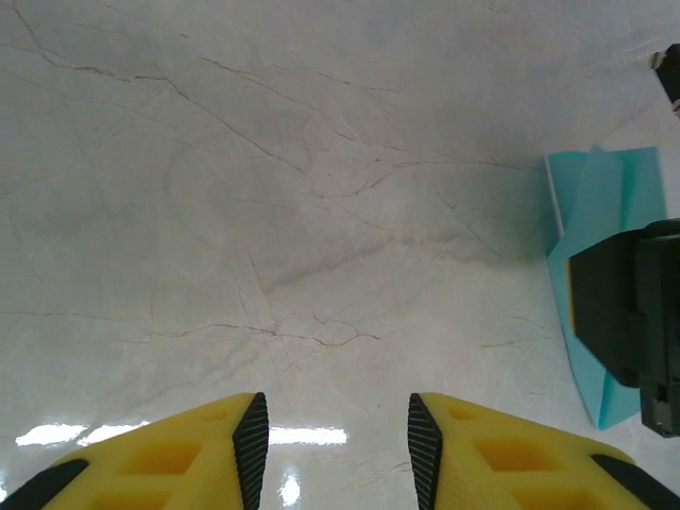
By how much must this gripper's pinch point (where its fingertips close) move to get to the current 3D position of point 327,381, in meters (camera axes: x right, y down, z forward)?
(-0.004, 0.020, 0.091)

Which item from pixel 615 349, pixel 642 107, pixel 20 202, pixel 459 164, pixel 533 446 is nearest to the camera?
pixel 533 446

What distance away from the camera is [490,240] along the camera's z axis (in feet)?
0.741

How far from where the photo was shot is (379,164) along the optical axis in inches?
7.51

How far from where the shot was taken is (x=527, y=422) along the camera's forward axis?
7.2 cm

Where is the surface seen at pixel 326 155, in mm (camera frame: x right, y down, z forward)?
(-3, -43, 178)

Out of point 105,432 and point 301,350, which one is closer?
point 105,432

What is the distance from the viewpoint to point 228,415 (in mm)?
77

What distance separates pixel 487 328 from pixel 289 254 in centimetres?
12.3

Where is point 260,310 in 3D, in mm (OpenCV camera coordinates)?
(-29, 22, 168)

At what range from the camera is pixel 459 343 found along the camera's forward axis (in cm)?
21.9

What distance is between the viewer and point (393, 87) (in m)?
0.192

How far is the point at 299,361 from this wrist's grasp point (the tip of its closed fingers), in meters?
0.087

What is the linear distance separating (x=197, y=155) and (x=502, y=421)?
0.132 meters

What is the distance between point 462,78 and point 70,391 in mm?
218

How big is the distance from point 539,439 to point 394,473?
156 millimetres

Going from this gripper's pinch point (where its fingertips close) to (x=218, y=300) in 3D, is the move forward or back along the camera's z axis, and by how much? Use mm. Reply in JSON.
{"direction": "forward", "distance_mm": 68}

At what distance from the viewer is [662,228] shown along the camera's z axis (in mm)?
141

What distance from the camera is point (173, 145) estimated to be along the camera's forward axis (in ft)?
0.493

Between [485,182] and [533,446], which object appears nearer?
[533,446]

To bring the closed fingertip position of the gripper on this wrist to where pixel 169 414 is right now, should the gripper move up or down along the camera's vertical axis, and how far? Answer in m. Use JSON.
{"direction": "down", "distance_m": 0.024}

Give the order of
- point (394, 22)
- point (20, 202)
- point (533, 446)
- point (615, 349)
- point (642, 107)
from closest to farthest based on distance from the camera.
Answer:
point (533, 446), point (20, 202), point (615, 349), point (394, 22), point (642, 107)

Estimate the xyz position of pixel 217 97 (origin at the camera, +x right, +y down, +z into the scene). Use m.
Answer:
(-0.044, -0.060, 0.156)

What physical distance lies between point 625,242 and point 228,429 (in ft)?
0.501

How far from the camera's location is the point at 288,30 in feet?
0.550

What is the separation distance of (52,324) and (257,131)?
9.9 centimetres

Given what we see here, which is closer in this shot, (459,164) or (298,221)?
(298,221)
